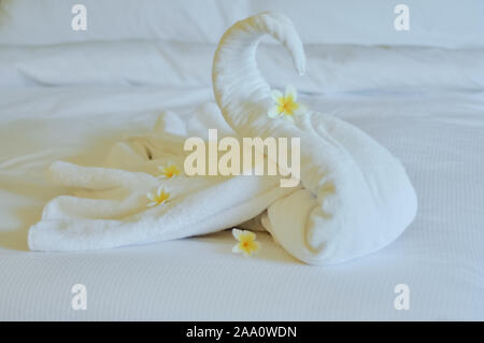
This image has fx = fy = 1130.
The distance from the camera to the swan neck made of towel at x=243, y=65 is 2.0 meters.
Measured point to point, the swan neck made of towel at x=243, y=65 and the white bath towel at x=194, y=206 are 0.3 meters apart.
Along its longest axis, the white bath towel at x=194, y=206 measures 0.6 meters.
